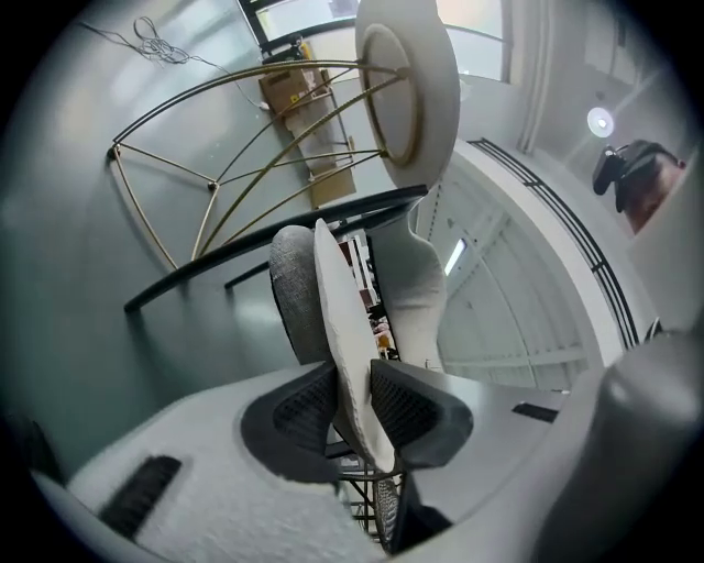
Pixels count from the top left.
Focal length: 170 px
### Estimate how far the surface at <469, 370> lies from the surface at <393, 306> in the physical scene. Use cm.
486.3 centimeters

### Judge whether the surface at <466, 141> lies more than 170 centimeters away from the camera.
Yes

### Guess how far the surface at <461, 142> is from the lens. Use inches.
85.6 inches

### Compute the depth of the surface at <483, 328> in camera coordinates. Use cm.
299.5 centimeters

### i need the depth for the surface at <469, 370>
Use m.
3.589 meters

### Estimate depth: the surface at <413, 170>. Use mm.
306 millimeters

